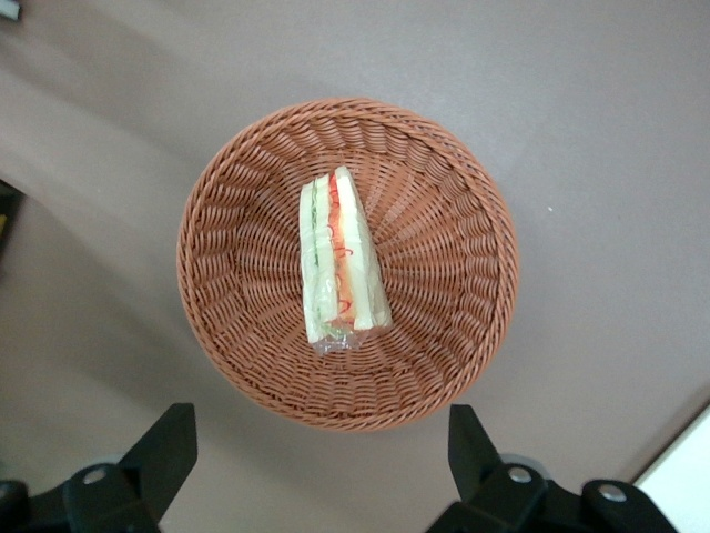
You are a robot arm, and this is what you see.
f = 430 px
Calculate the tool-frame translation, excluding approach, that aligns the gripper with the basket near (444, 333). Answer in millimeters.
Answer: right 97 millimeters, down 48 millimeters
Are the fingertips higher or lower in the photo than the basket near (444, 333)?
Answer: lower
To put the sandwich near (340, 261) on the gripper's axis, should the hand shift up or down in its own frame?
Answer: up
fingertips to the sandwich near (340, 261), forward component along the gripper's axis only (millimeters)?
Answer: 164 millimeters
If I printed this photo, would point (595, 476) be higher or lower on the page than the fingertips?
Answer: lower
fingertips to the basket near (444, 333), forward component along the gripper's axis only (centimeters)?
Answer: 24.6 centimeters
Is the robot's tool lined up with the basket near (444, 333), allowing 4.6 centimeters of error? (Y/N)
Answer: N
